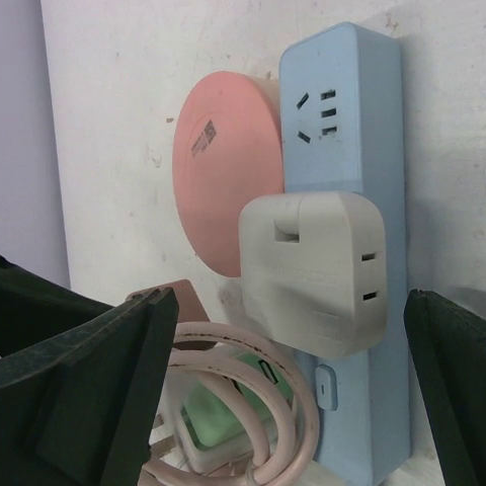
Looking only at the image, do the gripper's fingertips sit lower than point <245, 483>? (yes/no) No.
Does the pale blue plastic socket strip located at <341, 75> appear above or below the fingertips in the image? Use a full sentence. In the image, the pale blue plastic socket strip located at <341, 75> is above the fingertips.
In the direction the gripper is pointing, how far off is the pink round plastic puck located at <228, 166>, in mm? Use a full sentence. To be level with the pink round plastic puck located at <228, 166>, the gripper must still advance 81mm.
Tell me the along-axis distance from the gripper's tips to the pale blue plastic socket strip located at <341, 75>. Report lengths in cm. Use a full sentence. The pale blue plastic socket strip located at <341, 75> lies ahead of the gripper tips, along the gripper axis, by 6.0cm.
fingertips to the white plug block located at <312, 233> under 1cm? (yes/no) No.
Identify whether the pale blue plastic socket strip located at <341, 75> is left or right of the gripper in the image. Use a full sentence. Compared with the jaws, the pale blue plastic socket strip located at <341, 75> is off to the right.
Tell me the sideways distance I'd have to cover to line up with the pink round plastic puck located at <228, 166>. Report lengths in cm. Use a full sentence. The TCP must translate sideways to align with the pink round plastic puck located at <228, 166>, by 3.0cm left.
